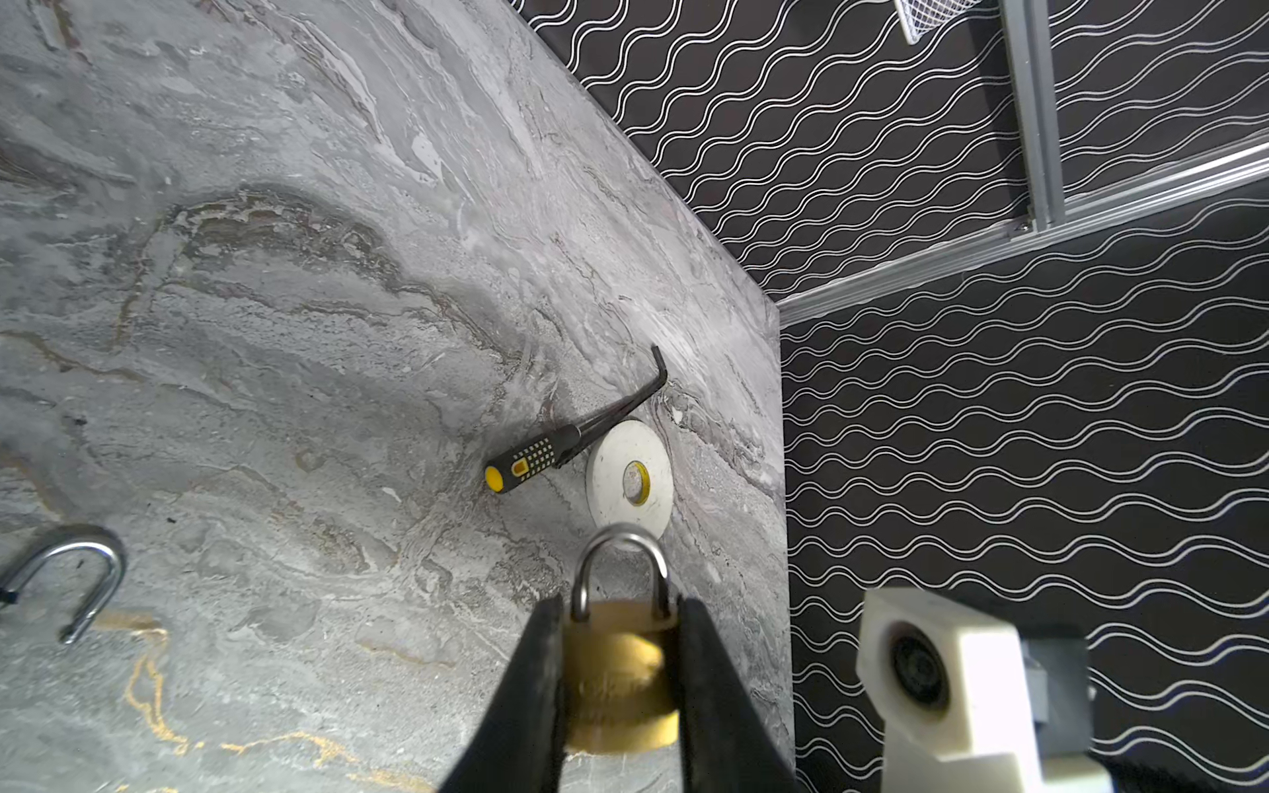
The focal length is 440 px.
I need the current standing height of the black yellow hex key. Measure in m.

0.028 m.

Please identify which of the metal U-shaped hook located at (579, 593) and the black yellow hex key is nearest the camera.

The metal U-shaped hook.

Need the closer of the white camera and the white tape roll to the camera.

The white camera.

